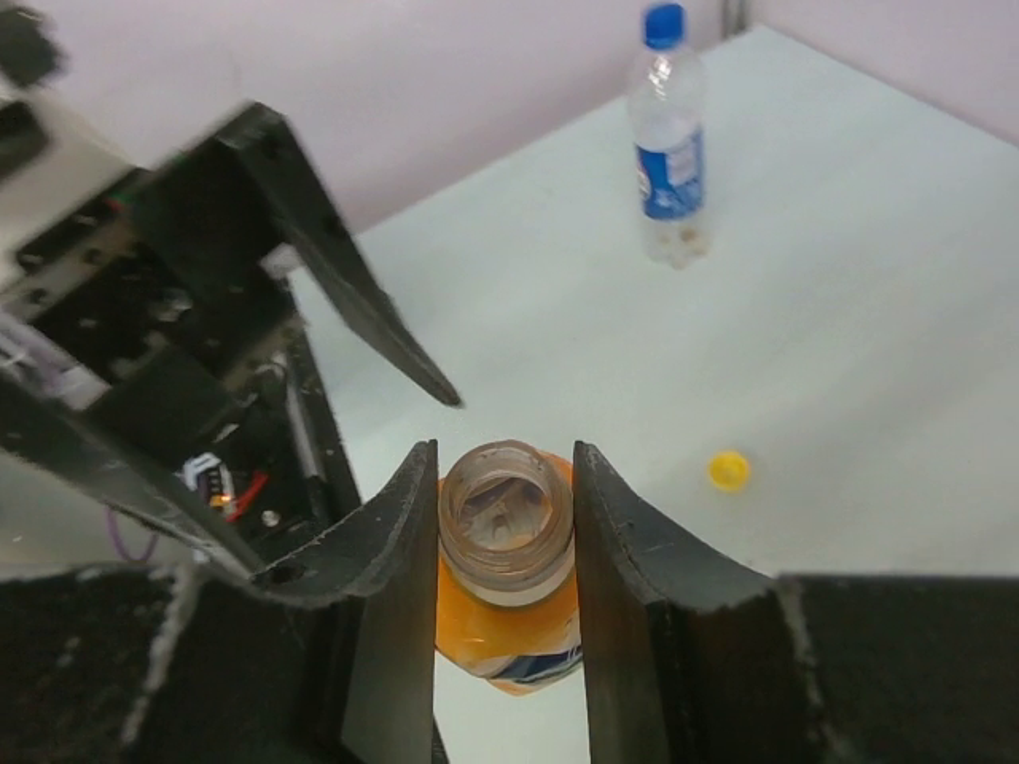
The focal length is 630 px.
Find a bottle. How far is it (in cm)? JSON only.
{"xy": [666, 83], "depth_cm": 47.1}
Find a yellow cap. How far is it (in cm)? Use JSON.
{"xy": [726, 468], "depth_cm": 47.7}
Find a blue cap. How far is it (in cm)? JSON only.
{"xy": [663, 32], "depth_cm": 44.4}
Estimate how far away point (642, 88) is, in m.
0.48
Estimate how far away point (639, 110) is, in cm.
49.4
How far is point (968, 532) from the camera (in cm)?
41.5
